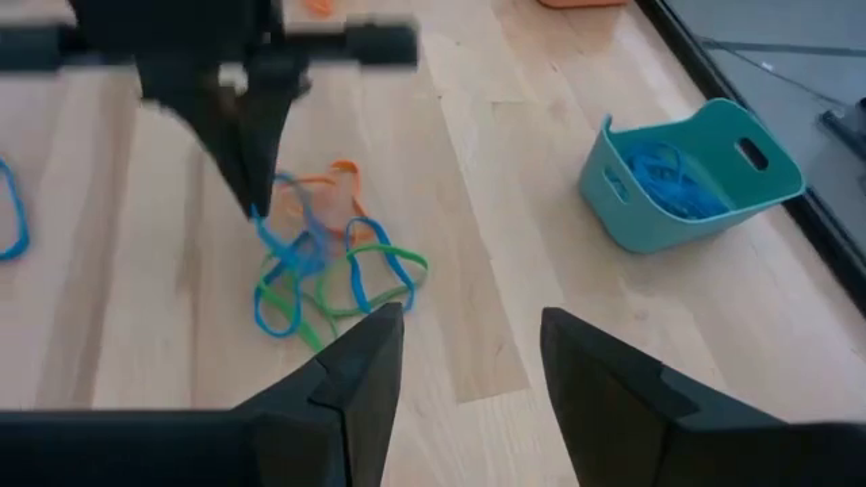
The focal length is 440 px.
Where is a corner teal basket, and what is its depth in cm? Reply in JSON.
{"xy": [708, 135], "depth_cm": 38.3}
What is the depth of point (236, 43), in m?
0.15
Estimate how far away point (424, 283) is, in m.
0.29
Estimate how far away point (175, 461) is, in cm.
3.5
